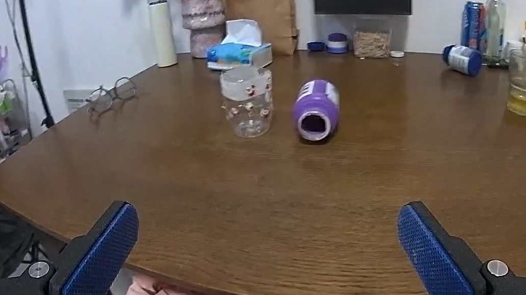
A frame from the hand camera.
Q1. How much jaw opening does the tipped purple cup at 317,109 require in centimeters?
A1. 6.4 cm

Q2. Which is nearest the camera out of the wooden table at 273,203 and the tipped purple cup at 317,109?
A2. The wooden table

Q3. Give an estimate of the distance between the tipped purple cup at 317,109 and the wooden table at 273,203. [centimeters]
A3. 14.0 cm

